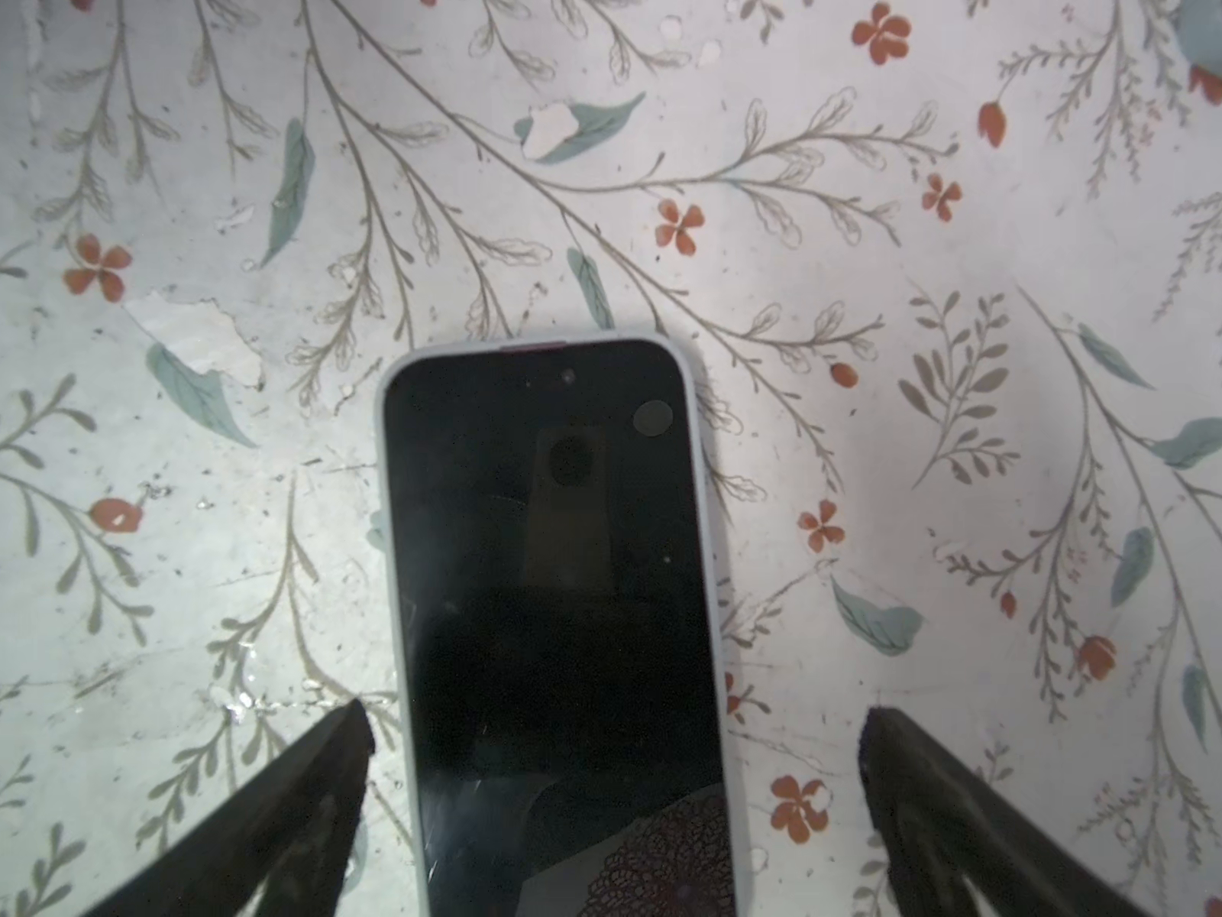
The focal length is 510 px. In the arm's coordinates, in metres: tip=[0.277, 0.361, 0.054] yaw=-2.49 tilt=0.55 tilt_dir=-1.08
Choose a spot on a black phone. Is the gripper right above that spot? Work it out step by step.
Black phone: at (557, 594)
Going straight down, the gripper lands at: (602, 677)
Offset right in the picture ≈ -0.010 m
Offset up in the picture ≈ 0.019 m
Picture right, in the arm's axes = (cos(yaw), sin(yaw)) = (cos(-2.49), sin(-2.49)) = (-0.795, -0.606)
Picture up, in the arm's axes = (-sin(yaw), cos(yaw)) = (0.606, -0.795)
Move = offset right · picture right + offset up · picture up = -0.010 · (-0.795, -0.606) + 0.019 · (0.606, -0.795) = (0.019, -0.009) m
New position = tip + move = (0.277, 0.361) + (0.019, -0.009) = (0.296, 0.352) m
Distance to move = √(0.019² + (-0.009)²) = 0.021 m
Lined up (within 0.02 m)? 0.021 ≥ 0.02, so no
